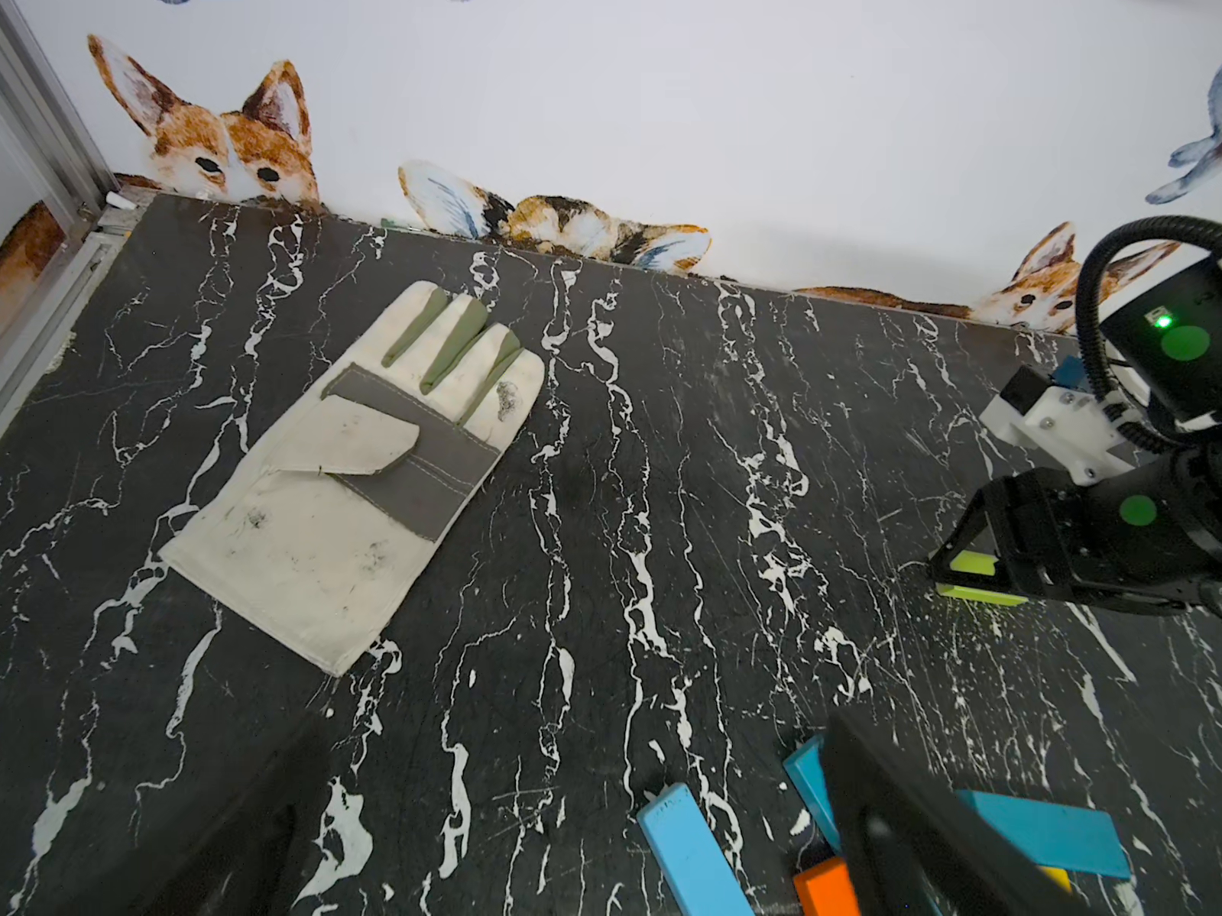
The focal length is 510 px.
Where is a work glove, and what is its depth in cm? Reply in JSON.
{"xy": [309, 548], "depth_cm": 29.9}
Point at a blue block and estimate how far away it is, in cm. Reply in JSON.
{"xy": [686, 850], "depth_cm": 25.2}
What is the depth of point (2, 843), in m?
0.219
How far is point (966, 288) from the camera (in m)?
0.546
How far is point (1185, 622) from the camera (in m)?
0.399
